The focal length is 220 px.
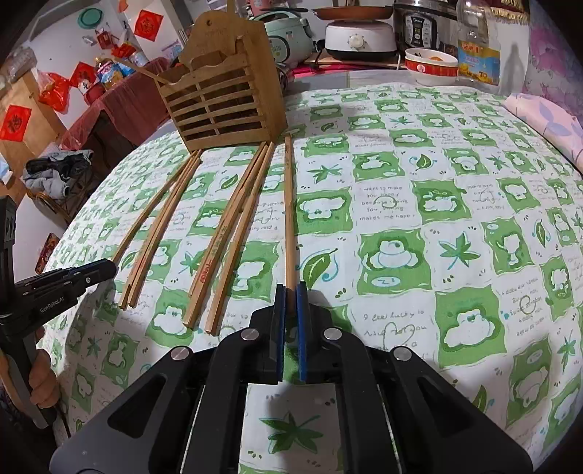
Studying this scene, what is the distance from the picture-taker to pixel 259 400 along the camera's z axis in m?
0.09

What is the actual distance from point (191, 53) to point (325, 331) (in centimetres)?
35.2

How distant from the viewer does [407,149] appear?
0.18m

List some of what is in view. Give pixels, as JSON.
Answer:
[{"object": "oil bottle", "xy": [477, 47]}, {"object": "red-and-white bowl", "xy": [432, 62]}]

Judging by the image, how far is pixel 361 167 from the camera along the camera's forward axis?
18.0 cm

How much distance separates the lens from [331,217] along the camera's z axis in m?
0.15

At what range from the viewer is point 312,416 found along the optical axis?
3.11 inches

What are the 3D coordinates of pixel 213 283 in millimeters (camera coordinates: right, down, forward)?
(-54, 34, 143)

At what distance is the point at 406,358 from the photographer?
2.41 inches

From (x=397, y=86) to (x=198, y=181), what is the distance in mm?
350

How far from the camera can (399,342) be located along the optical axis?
0.09 metres

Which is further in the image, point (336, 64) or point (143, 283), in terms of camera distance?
point (336, 64)

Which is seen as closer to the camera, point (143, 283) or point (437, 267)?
point (437, 267)

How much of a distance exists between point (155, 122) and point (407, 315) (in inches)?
77.41

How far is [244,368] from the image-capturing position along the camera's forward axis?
6.5cm

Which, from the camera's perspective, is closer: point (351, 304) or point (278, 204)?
point (351, 304)

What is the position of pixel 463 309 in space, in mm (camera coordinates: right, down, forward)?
(93, 41, 90)

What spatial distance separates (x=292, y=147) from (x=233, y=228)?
0.12m
